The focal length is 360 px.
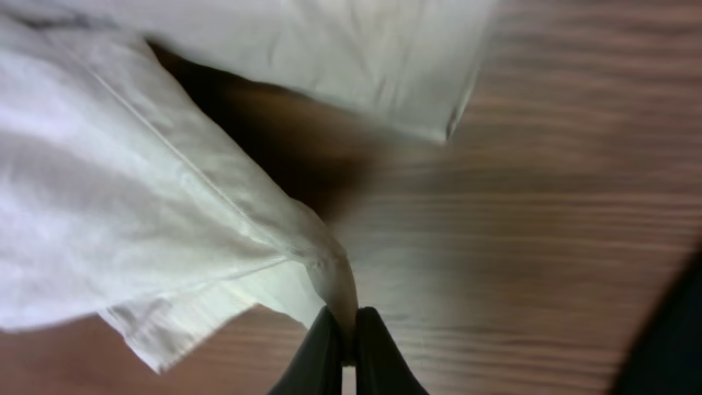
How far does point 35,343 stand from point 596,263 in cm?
41.6

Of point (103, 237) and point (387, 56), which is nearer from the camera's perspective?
point (387, 56)

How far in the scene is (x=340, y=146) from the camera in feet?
0.61

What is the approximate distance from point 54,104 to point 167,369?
0.20 metres

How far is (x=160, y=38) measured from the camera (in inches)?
7.40

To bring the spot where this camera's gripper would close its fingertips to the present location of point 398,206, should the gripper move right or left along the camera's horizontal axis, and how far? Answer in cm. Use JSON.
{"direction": "right", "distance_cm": 2.7}

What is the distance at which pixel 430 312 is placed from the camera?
201 mm

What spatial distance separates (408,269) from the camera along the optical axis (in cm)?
19.7

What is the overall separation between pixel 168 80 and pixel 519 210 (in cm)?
19.4

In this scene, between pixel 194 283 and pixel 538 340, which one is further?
pixel 194 283

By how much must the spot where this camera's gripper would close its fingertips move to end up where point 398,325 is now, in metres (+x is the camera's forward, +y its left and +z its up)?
(0.114, -0.030, -0.041)

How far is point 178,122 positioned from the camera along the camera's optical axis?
0.618ft

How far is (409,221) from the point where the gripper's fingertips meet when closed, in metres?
0.10

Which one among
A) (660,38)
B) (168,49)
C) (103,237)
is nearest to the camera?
(660,38)

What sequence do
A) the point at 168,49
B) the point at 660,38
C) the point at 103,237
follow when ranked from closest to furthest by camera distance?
1. the point at 660,38
2. the point at 168,49
3. the point at 103,237

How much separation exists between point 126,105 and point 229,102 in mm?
54

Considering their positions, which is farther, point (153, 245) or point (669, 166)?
point (153, 245)

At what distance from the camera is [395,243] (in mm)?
194

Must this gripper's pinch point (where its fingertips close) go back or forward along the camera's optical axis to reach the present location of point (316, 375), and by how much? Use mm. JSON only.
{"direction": "back", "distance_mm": 36}

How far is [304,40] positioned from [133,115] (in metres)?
0.10

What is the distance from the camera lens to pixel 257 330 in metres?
0.23

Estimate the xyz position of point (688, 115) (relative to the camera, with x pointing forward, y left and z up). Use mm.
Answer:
(146, -141, 33)

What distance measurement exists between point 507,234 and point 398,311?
2.94 inches

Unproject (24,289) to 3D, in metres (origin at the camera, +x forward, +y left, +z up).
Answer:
(0.245, 0.225, -0.065)

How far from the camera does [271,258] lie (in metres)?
0.20

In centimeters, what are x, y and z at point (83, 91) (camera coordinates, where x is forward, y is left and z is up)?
(19.1, 14.3, 5.7)

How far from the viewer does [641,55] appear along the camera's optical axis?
0.473ft
